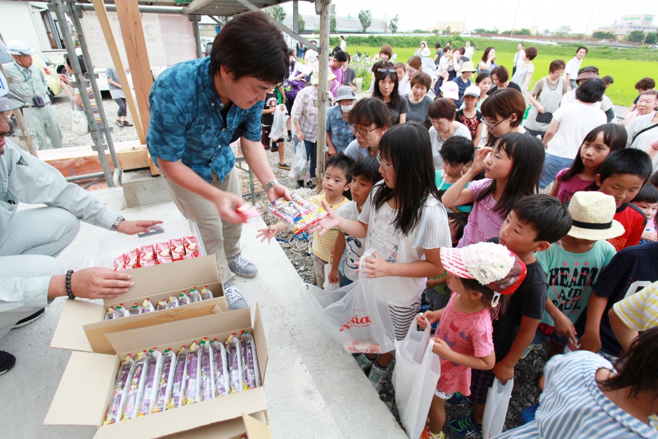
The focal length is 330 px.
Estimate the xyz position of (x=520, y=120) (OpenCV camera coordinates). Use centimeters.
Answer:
(171, -88, 294)

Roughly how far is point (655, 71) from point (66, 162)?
96.2 ft

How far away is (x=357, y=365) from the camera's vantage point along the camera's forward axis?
6.53 ft

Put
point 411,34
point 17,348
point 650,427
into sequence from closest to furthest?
point 650,427
point 17,348
point 411,34

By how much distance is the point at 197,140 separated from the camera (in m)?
1.94

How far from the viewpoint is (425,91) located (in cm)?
458

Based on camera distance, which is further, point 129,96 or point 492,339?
point 129,96

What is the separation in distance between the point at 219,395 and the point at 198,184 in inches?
42.9

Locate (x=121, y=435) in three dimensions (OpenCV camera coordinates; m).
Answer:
(-0.71, 0.74, 1.11)

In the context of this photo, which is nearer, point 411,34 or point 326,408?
point 326,408

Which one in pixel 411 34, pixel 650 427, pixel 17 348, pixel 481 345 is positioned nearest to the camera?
pixel 650 427

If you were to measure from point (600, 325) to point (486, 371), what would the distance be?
704mm

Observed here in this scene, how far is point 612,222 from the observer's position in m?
1.86

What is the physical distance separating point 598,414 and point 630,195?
1.78m

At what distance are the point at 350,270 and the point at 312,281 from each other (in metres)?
0.97

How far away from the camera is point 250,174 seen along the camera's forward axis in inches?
153

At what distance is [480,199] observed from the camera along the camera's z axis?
7.39ft

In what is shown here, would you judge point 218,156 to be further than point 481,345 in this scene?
Yes

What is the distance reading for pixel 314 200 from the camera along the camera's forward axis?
245 centimetres

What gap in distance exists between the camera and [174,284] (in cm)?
182

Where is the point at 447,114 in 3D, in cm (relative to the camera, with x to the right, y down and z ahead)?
(124, -111, 345)

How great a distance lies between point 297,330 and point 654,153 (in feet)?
12.8

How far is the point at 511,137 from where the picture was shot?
1.99 meters
